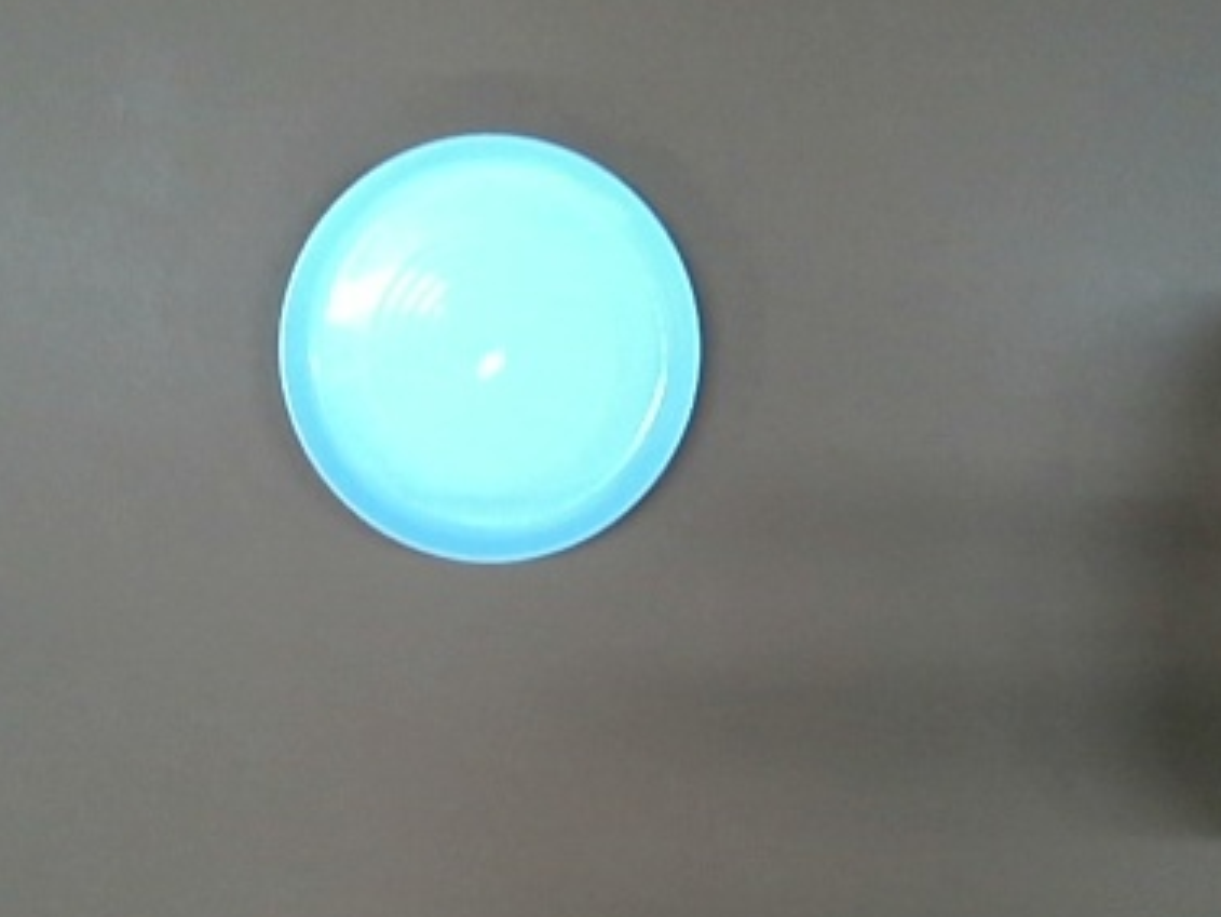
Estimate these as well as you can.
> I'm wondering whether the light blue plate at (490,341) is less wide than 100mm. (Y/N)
N
